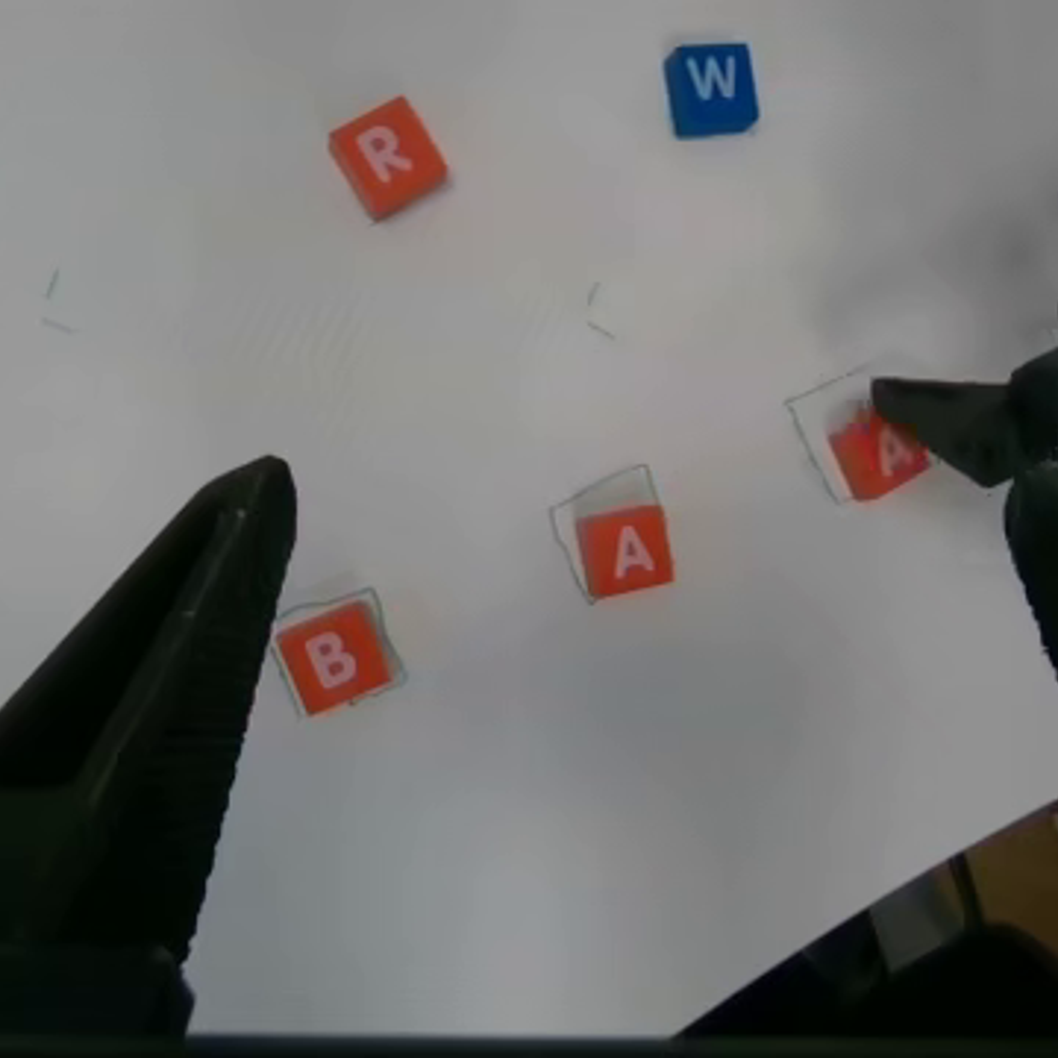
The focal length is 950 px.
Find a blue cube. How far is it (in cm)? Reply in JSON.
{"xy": [709, 69], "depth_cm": 35.3}
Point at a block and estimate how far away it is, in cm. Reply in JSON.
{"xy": [383, 145], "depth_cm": 32.0}
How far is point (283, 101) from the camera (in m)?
0.327
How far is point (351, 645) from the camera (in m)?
0.319
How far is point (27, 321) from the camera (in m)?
0.306
